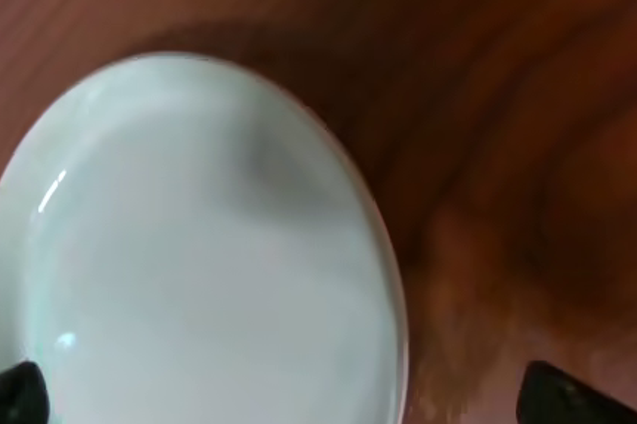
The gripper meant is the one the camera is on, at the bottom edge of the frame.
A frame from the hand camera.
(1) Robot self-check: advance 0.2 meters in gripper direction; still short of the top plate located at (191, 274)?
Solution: No.
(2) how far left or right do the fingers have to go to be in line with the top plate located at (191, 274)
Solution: 0.031 meters left.
